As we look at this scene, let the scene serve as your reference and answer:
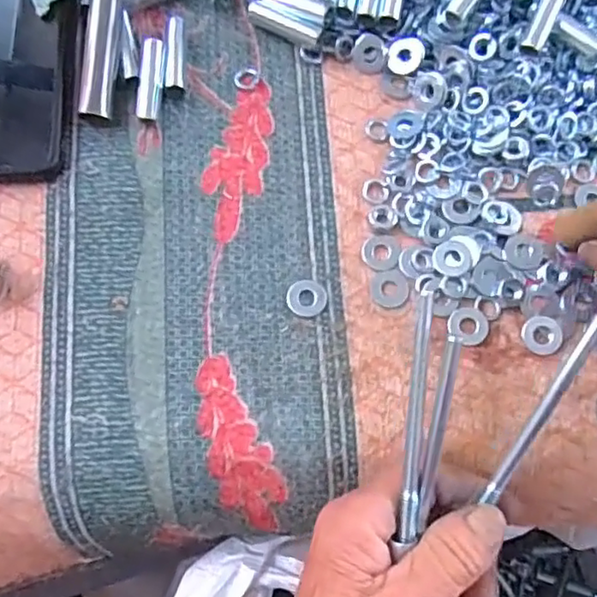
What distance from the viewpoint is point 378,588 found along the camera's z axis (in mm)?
227

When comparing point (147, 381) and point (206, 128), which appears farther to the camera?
point (206, 128)

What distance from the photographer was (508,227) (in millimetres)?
310

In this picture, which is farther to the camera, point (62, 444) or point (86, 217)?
point (86, 217)

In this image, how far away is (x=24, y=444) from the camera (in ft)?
0.910

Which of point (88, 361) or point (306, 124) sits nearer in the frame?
point (88, 361)

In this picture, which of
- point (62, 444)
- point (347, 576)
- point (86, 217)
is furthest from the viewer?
point (86, 217)

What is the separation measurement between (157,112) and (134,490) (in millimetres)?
184

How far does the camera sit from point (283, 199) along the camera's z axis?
0.315 meters

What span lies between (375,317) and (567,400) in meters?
0.096

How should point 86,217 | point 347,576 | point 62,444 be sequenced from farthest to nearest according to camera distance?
point 86,217, point 62,444, point 347,576

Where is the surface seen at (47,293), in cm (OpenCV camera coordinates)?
(-11.8, -0.2, 29.4)

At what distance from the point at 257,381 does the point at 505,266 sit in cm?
13.4

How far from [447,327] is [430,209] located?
6.1 centimetres

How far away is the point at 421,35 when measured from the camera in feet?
1.064

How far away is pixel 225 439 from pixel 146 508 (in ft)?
0.154

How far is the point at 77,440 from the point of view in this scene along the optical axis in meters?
0.277

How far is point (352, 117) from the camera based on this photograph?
1.072ft

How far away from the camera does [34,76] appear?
0.309 metres

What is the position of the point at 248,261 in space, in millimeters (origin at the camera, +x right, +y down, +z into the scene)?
(-24, -18, 306)

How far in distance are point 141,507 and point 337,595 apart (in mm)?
101

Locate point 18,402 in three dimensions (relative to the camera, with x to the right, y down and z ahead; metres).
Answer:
(-0.126, 0.047, 0.282)

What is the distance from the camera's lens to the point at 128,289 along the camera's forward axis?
0.299 metres
